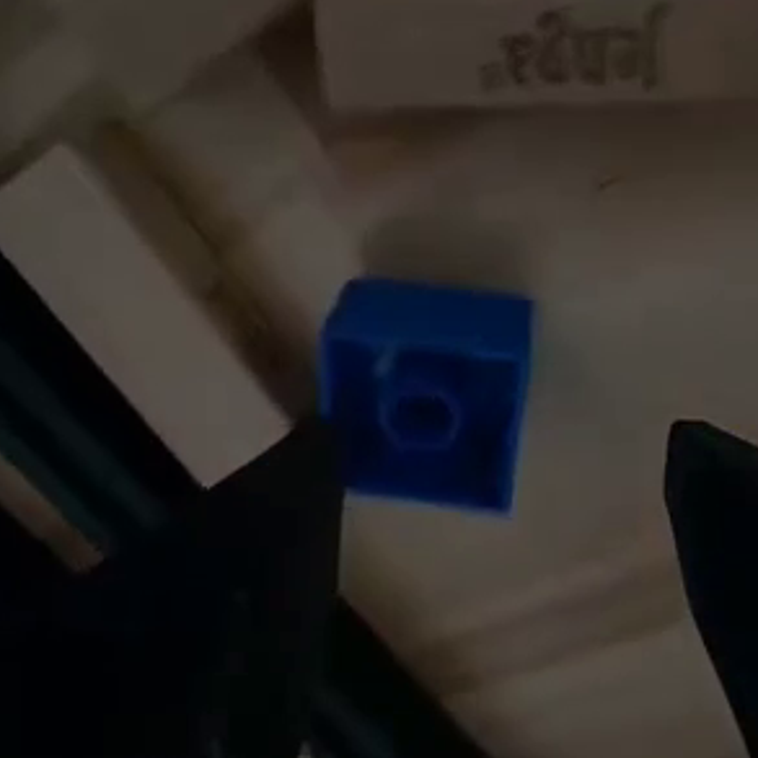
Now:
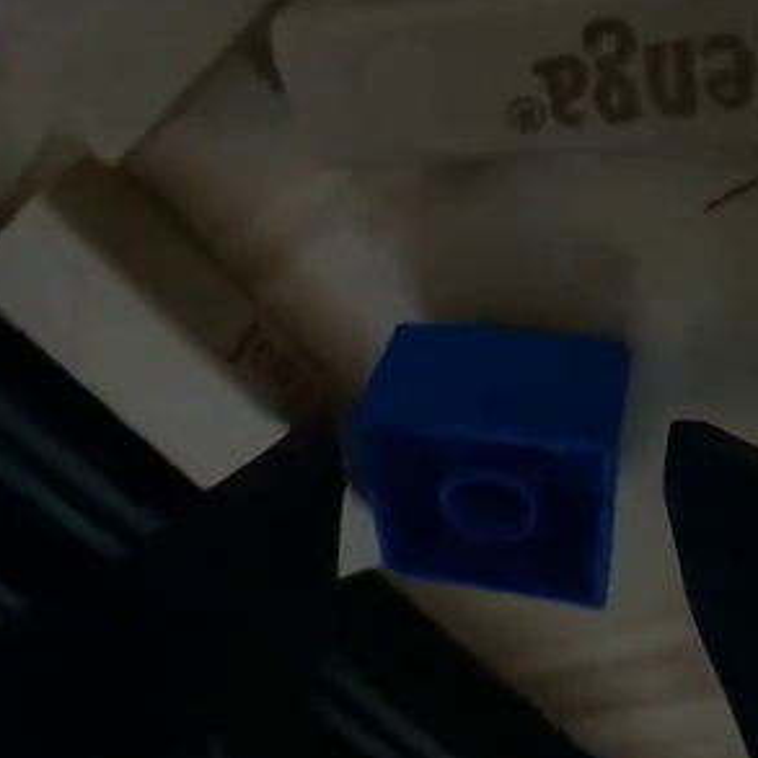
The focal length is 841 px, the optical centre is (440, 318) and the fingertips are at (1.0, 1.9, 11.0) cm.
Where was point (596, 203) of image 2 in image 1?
[514, 180]
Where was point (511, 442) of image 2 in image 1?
[452, 352]
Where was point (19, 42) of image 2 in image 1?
[87, 7]
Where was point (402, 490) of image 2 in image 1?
[352, 407]
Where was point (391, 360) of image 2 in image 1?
[346, 303]
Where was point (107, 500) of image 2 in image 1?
[64, 436]
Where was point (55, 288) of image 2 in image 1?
[61, 225]
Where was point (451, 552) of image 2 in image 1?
[385, 466]
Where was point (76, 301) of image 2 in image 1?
[76, 239]
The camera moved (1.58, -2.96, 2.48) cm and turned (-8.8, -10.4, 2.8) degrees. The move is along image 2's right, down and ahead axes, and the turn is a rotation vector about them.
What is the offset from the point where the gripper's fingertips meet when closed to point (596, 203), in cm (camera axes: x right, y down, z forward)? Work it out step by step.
Same point in image 1: (514, 180)
Lens distortion: small
Corrected for the turn = (514, 180) rotated by (8.8, 10.4, -2.8) degrees = (668, 28)
Disparity in y = 28 - 203 = -175 px
Pixels from centre = 28 - 318 = -290 px
Depth = (focal length × move down - pixels from centre × move ahead) / disparity = (841 × (-2.96) - (-290) × 2.48) / (-175) = (-2489.36 - (-719.2)) / (-175) = -1770.16 / (-175) = 10.1 cm
Right of the camera = (x - centre x) × depth / focal length = (596 - 440) × 10.1 / 841 = 1.9 cm
Down from the camera = (y - centre y) × depth / focal length = (203 - 318) × 10.1 / 841 = -1.4 cm
Offset = (right, down, depth) - fingertips = (1.9, -1.4, 10.1) - (1.0, 1.9, 11.0) = (0.9, -3.3, -0.9) cm
Is that point where the fingertips would close? no
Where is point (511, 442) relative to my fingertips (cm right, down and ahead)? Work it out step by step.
Same point in image 1: (452, 352)
Lens distortion: small
Corrected for the turn = (452, 352) rotated by (8.8, 10.4, -2.8) degrees = (606, 217)
Disparity in y = 217 - 442 = -225 px
Pixels from centre = 217 - 318 = -101 px
Depth = (focal length × move down - pixels from centre × move ahead) / disparity = (841 × (-2.96) - (-101) × 2.48) / (-225) = (-2489.36 - (-250.48)) / (-225) = -2238.88 / (-225) = 10.0 cm
Right of the camera = (x - centre x) × depth / focal length = (511 - 440) × 10.0 / 841 = 0.8 cm
Down from the camera = (y - centre y) × depth / focal length = (442 - 318) × 10.0 / 841 = 1.5 cm
Offset = (right, down, depth) - fingertips = (0.8, 1.5, 10.0) - (1.0, 1.9, 11.0) = (-0.2, -0.4, -1.0) cm
Is that point where the fingertips would close? yes
